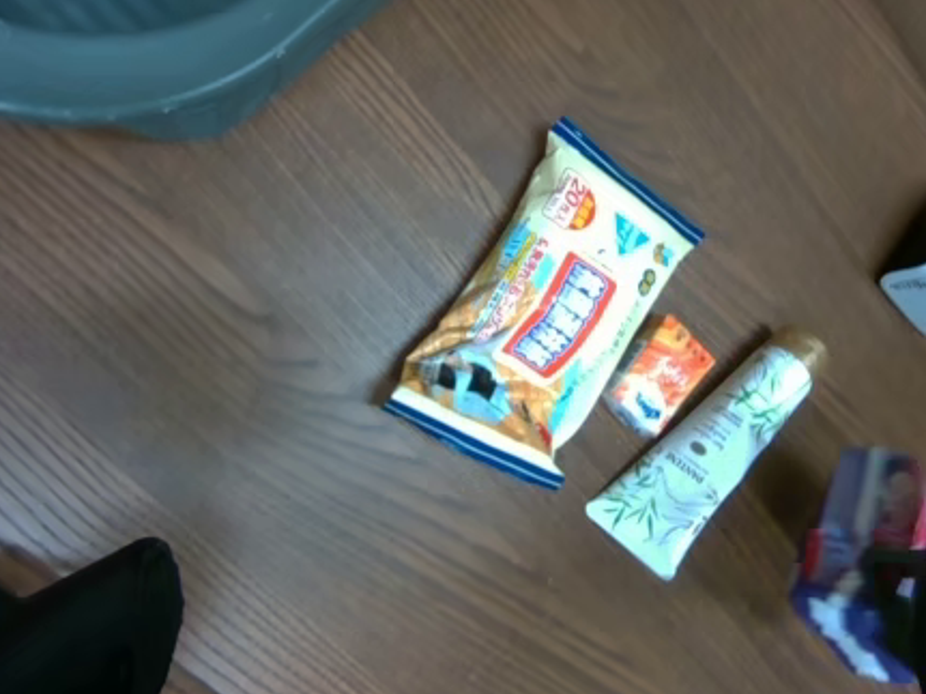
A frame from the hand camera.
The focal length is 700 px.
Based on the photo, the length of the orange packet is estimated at 7.9cm.
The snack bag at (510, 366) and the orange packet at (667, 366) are 11.6cm apart.
